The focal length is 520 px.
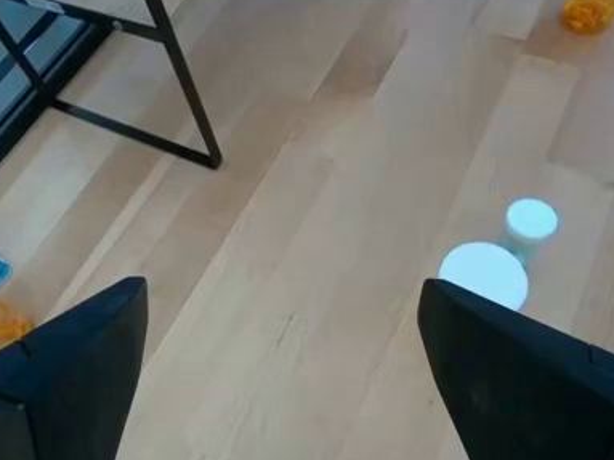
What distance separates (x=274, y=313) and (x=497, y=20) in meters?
0.329

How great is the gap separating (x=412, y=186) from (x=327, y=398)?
0.170m

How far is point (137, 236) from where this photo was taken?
15.97 inches

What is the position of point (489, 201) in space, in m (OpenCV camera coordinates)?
(0.130, -0.021, 0.396)

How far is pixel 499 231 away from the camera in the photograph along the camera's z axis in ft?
1.263

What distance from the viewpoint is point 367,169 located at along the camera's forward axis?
41.8 cm

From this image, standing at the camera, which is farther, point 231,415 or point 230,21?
point 230,21

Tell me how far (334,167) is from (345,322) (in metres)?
0.128

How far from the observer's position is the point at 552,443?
73 millimetres

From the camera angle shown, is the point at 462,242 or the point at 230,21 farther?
the point at 230,21

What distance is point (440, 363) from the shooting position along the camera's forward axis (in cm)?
10.1

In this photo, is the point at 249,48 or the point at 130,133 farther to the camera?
the point at 249,48

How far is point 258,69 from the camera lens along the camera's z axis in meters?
0.479

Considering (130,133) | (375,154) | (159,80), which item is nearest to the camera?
(375,154)

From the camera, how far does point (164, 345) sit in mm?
363

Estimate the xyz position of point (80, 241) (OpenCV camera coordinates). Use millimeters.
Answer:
(-187, 9, 408)

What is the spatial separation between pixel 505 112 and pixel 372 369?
0.232 meters

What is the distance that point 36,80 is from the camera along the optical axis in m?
0.459

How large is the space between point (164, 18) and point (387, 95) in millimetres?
216

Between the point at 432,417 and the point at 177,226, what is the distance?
227 millimetres

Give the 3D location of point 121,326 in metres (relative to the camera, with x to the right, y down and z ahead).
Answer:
(-0.032, 0.017, 0.086)

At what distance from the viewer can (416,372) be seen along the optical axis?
0.343 meters

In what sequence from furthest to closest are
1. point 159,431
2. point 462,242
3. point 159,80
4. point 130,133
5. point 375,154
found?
point 159,80
point 130,133
point 375,154
point 462,242
point 159,431
